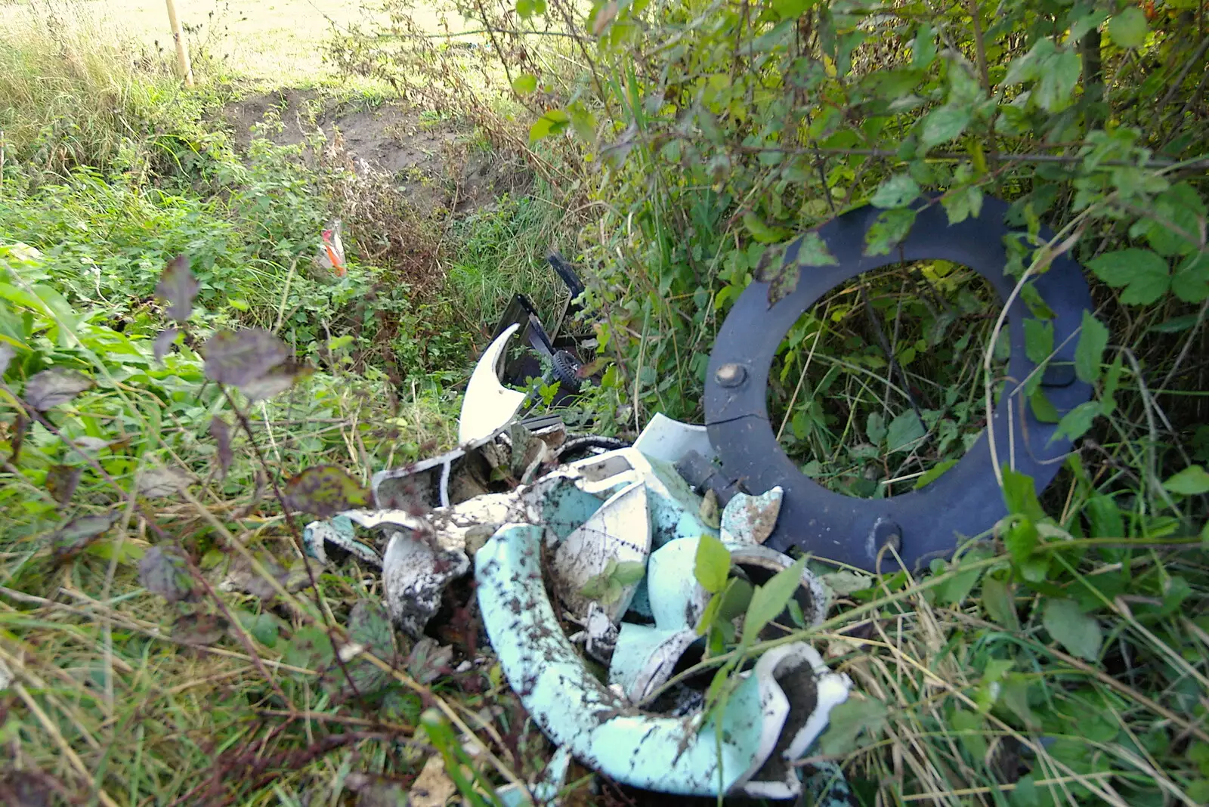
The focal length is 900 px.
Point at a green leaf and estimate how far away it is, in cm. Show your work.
Location: (771, 599)
Edge pixels: (743, 641), (804, 556)
Size in the image = √((804 - 743)² + (641 - 556)²) = 105 px
Actual size ≈ 7.6 cm
Distance from the camera = focal length × actual size / size in the image = 900 × 7.6 / 105 = 65.1 cm
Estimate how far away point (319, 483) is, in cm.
73.2
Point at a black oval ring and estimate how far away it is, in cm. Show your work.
Location: (963, 481)
Edge pixels: (745, 484), (1086, 282)
Size in the image = √((1086 - 745)² + (484 - 282)²) = 396 px
Actual size ≈ 39.2 cm
Distance from the camera = focal length × actual size / size in the image = 900 × 39.2 / 396 = 89.1 cm
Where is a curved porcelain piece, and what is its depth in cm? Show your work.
Location: (487, 395)
Edge pixels: (474, 441), (513, 324)
Size in the image = √((513 - 474)² + (441 - 324)²) = 123 px
Actual size ≈ 15.8 cm
Distance from the camera = focal length × actual size / size in the image = 900 × 15.8 / 123 = 115.6 cm
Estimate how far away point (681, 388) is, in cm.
111.8
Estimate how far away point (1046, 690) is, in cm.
67.6
